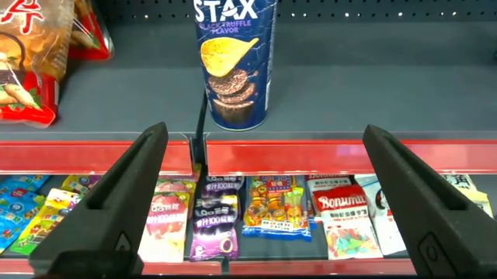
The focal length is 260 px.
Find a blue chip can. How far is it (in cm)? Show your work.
Location: (233, 62)
Edge pixels: (202, 65), (271, 65)
Size in pixels = 271 − 202 = 69 px
Actual size ≈ 6.4 cm
Distance = focal length × actual size / size in pixels = 260 × 6.4 / 69 = 24.1 cm
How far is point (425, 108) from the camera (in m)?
0.302
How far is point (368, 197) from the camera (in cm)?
63.5
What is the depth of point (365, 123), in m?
0.283
